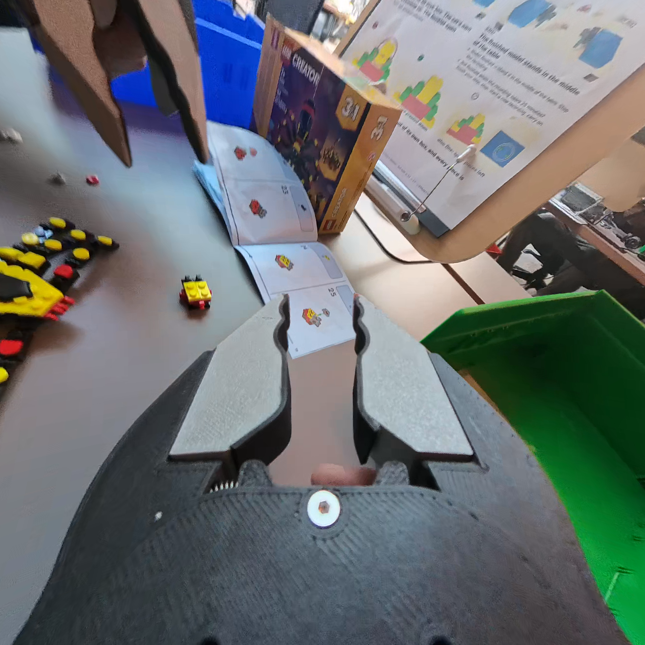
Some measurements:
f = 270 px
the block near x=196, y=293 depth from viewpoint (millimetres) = 202
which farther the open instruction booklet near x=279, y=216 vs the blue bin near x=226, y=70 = blue bin
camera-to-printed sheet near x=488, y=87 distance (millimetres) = 273
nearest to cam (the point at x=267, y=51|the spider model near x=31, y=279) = spider model near x=31, y=279
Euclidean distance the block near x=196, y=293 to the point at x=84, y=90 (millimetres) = 125
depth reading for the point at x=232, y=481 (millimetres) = 66
